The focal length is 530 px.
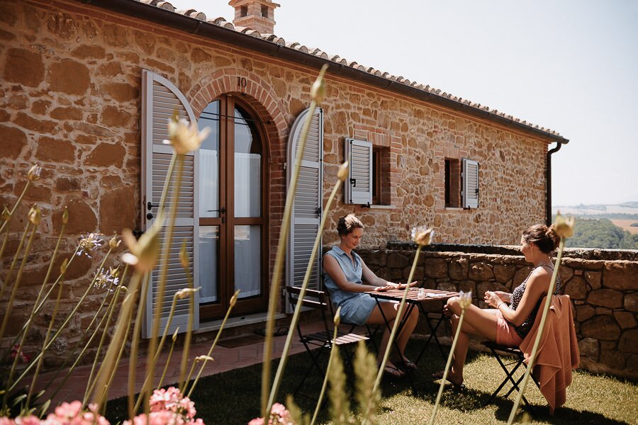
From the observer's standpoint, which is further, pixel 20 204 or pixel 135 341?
pixel 20 204

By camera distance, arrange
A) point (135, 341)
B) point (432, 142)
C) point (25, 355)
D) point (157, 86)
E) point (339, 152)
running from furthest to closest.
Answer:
1. point (432, 142)
2. point (339, 152)
3. point (157, 86)
4. point (25, 355)
5. point (135, 341)

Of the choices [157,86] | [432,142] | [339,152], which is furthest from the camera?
[432,142]

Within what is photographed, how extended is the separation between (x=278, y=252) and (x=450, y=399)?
3.70m

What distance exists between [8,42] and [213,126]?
2.14 metres

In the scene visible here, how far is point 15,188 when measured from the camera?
14.1 feet

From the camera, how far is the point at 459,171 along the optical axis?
971cm

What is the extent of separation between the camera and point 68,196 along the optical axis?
4566 mm

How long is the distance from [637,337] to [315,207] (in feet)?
12.1

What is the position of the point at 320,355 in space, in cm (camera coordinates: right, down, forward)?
(1, 138, 509)

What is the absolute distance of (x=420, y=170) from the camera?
8695mm

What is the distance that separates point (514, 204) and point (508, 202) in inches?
12.1

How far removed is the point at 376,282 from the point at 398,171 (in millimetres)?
3303

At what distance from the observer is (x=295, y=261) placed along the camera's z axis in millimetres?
6395

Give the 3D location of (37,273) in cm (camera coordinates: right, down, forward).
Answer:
(-233, 51, 438)

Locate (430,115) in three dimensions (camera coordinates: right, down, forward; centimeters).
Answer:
(188, -163, 893)

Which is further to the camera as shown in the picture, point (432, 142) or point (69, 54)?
point (432, 142)

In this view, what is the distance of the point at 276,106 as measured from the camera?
628 centimetres

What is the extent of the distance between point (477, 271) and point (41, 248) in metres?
4.08

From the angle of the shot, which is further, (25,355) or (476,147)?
(476,147)

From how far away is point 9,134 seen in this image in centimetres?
425

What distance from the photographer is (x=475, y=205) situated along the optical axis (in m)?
9.99

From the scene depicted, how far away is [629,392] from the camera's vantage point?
162 inches
